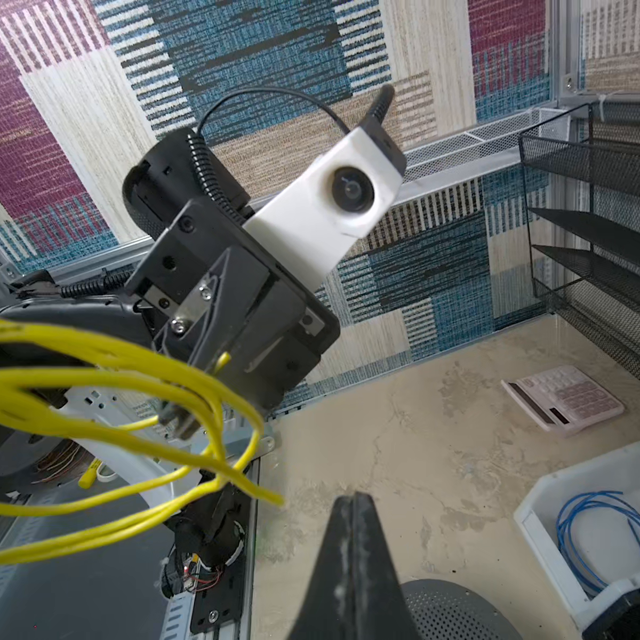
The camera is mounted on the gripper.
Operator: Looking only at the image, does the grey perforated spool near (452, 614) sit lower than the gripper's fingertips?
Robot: Yes.
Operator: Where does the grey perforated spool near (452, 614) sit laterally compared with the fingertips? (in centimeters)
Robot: Should be 10.3 centimeters to the right.
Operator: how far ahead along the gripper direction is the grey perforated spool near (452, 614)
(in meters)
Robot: 0.136 meters ahead.
